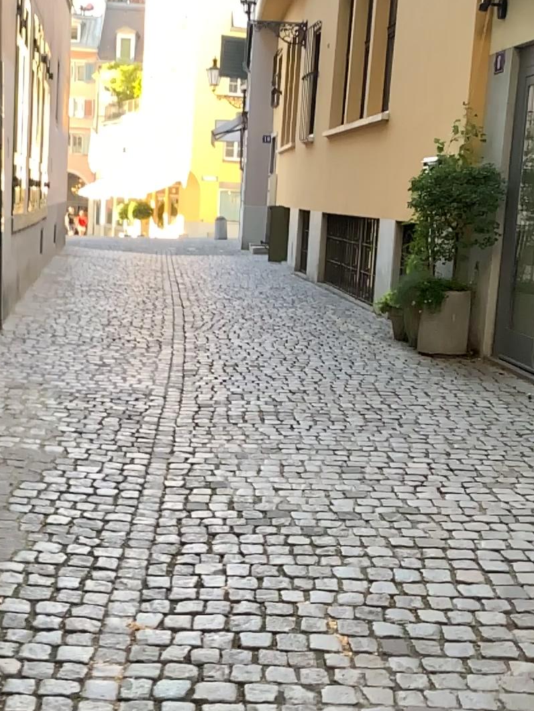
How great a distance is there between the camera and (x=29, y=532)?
386 centimetres

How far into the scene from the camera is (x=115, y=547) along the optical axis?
148 inches

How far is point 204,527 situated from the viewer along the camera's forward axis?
4026 mm

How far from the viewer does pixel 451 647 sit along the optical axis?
303 cm

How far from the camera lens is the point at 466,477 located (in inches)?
188

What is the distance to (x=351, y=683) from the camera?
2.80 metres

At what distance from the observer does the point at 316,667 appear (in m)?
2.89

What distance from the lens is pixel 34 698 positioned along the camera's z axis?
264 cm

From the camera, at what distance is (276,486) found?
4557mm
